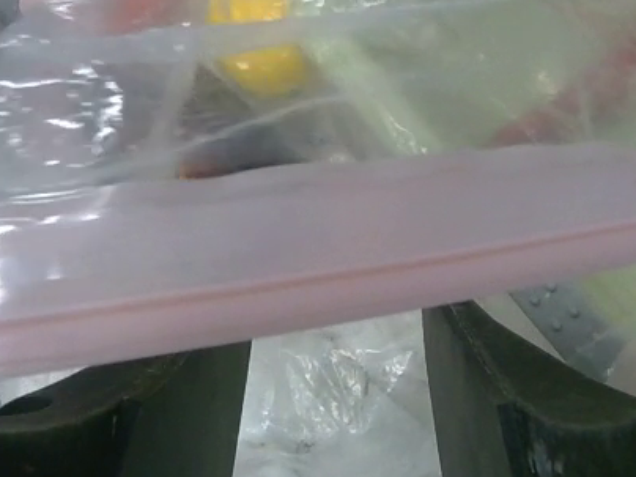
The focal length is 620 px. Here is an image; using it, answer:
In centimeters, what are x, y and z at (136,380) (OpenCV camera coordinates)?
(-2.5, 1.9, 8.7)

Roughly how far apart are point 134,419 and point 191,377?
0.074ft

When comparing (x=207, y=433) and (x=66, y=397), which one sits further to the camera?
(x=207, y=433)

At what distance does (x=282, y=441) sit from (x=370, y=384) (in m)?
0.041

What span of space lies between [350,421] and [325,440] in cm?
1.2

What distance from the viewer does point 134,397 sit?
7.9 cm

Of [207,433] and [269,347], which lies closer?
[207,433]

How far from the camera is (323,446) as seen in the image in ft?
0.744

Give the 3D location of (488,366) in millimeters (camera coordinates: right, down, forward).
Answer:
(24, 18, 87)

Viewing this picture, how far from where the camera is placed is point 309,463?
0.229m

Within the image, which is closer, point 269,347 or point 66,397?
point 66,397

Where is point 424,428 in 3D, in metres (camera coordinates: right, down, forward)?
(0.036, 0.065, 0.212)

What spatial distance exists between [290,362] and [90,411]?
0.168 meters

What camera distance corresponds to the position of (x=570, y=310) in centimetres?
19.3

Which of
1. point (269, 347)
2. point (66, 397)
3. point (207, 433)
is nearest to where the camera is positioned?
point (66, 397)

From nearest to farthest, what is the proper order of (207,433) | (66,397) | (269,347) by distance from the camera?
(66,397), (207,433), (269,347)

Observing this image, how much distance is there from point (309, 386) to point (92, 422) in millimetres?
170

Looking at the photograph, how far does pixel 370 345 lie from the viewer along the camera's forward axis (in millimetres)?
223

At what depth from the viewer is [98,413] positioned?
7.0 cm

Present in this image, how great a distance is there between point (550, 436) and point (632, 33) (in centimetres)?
15.7

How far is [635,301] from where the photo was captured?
0.187m

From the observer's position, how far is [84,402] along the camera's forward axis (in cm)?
7.8

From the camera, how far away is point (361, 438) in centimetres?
22.1
